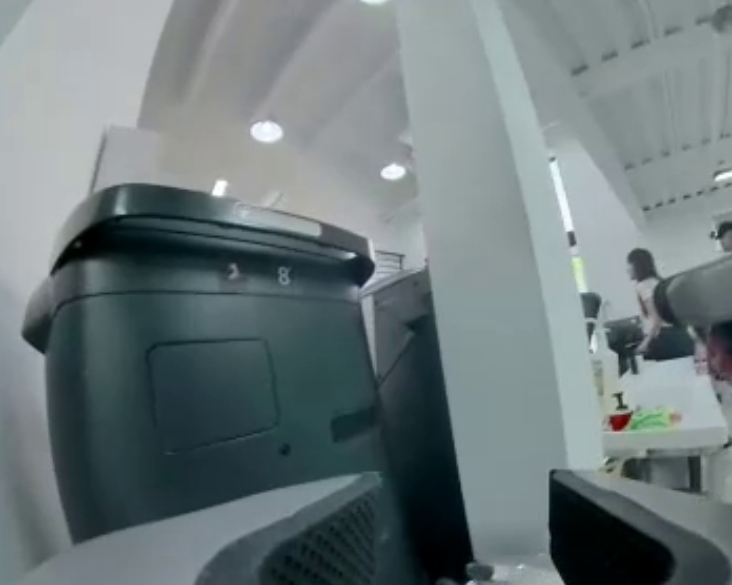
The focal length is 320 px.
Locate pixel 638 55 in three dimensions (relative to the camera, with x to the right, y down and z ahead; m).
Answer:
(1.699, -1.726, 1.377)

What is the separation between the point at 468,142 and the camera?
1.962 feet

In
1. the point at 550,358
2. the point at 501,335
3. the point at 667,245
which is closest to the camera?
the point at 550,358

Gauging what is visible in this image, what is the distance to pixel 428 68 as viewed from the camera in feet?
2.373

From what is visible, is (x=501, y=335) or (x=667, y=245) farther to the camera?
(x=667, y=245)

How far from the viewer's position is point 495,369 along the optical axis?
51.5cm

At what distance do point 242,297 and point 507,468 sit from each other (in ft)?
1.707

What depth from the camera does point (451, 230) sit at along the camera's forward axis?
0.623m

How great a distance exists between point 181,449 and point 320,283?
0.329 metres

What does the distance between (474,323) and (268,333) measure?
35.3cm

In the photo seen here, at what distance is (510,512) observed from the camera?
1.519 feet

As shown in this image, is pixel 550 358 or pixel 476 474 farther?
pixel 476 474

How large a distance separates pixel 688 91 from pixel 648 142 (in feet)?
2.550

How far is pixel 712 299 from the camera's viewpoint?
0.268ft

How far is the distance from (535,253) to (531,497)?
43.1cm

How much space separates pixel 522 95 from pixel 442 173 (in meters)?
0.287

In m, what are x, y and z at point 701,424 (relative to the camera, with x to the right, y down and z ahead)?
(0.733, 0.298, 0.415)

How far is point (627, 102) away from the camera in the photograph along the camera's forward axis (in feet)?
6.059

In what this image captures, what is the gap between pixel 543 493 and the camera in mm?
413

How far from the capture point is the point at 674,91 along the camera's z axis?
158.0 cm

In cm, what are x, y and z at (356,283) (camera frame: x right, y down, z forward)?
(-1.9, -1.9, 64.9)

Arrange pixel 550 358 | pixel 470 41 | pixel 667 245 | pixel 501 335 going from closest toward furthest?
1. pixel 550 358
2. pixel 501 335
3. pixel 470 41
4. pixel 667 245

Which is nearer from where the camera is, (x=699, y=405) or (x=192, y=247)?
(x=192, y=247)
